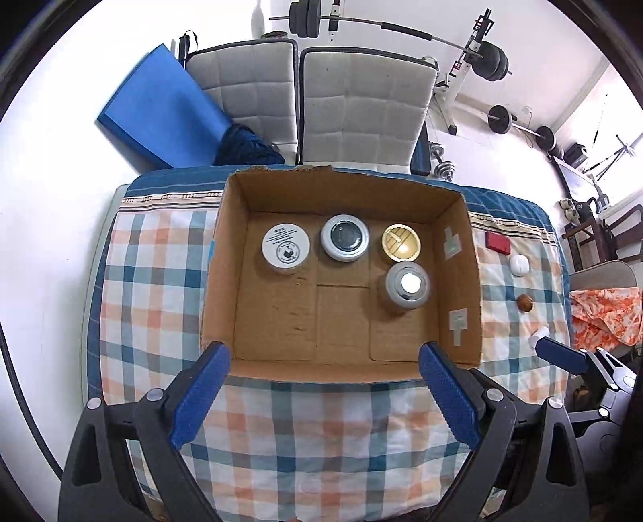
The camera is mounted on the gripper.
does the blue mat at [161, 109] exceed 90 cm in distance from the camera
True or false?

False

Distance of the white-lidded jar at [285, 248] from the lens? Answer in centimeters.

~33.9 cm

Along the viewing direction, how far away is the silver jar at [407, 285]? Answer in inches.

~12.5 in

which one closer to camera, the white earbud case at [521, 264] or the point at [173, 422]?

The point at [173, 422]

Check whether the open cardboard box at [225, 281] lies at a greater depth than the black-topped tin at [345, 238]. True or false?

False

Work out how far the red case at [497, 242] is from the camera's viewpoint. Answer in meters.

~0.406 m

